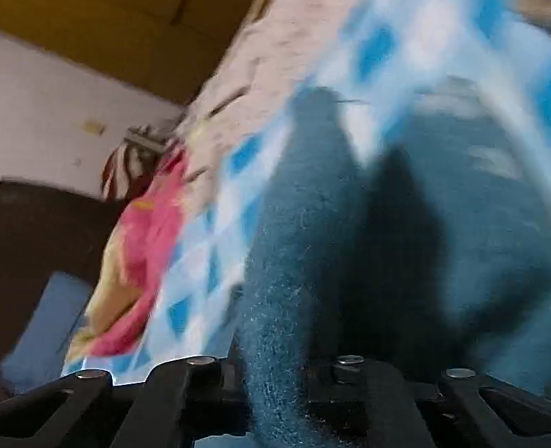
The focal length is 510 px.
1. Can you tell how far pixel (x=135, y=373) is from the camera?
About 71.4 cm from the camera.
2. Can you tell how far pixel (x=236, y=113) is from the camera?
About 79.8 cm from the camera.
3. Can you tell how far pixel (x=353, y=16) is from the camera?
About 48.5 cm from the camera.
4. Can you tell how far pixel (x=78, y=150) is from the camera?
About 203.2 cm from the camera.
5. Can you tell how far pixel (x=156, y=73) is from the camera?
About 245.5 cm from the camera.
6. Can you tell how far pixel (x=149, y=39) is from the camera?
About 232.5 cm from the camera.
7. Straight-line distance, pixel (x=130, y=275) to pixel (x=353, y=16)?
Straight line: 75.2 cm.
